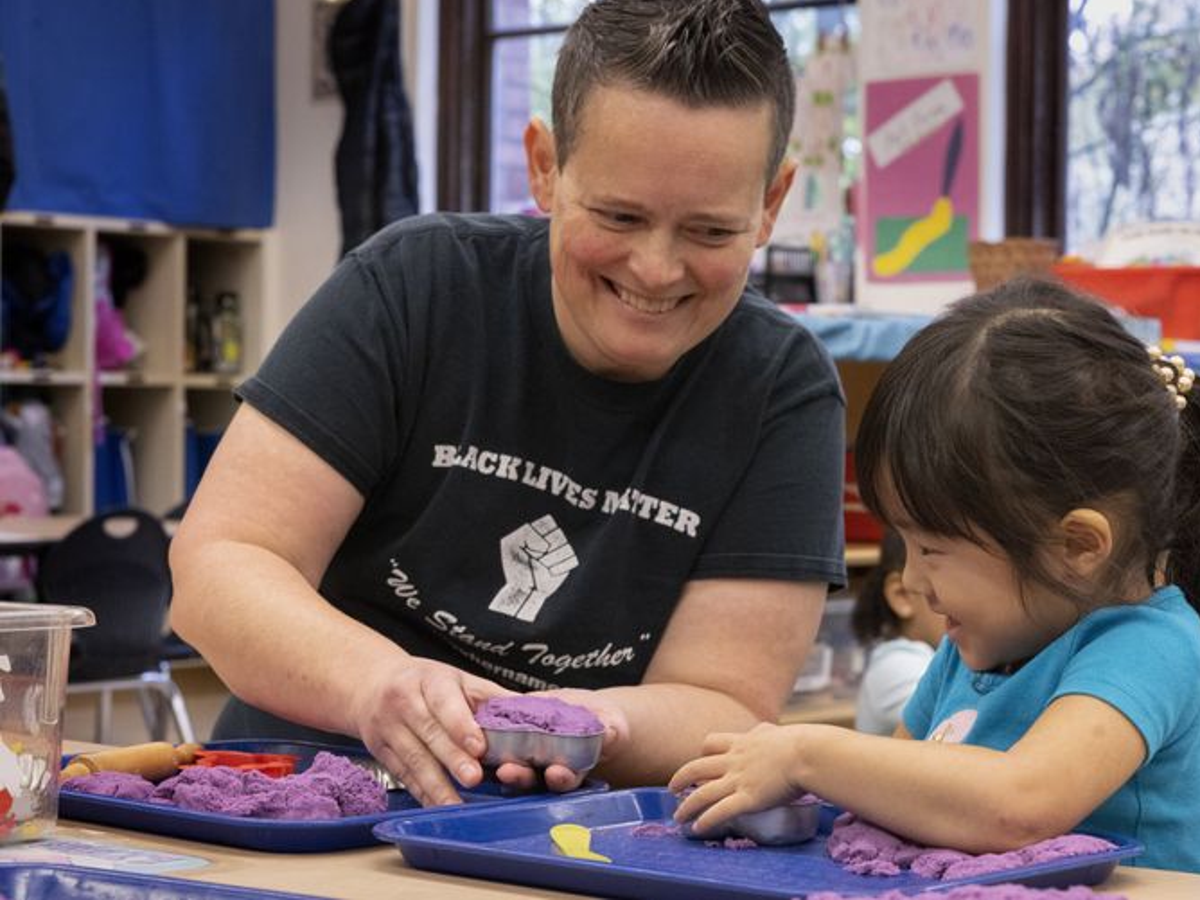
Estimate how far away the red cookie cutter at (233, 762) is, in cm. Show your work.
Edges: (191, 759), (296, 766)
Real span parallel to the image plane ≈ 7.2 cm
Span in pixels = √((296 − 191)² + (766 − 759)²) = 105 px
Focal length ≈ 2010 px
Distance from the camera = focal length × real span / span in pixels = 2010 × 7.2 / 105 = 137.8 cm
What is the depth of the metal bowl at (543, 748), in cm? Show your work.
Edges: (485, 747), (601, 755)
Real span parallel to the image plane ≈ 7.4 cm
Span in pixels = √((601 − 485)² + (755 − 747)²) = 116 px
Distance from the camera = focal length × real span / span in pixels = 2010 × 7.4 / 116 = 128.2 cm
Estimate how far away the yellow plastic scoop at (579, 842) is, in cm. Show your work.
Edges: (550, 829), (610, 861)
Real span parallel to the image plane ≈ 3.9 cm
Span in pixels = √((610 − 550)² + (861 − 829)²) = 68 px
Distance from the camera = focal length × real span / span in pixels = 2010 × 3.9 / 68 = 115.3 cm
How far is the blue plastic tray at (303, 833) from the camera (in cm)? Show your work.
Edges: (58, 795), (547, 795)
Real span parallel to the image plane ≈ 28.5 cm
Span in pixels = 547 − 58 = 489 px
Distance from the camera = focal length × real span / span in pixels = 2010 × 28.5 / 489 = 117.1 cm
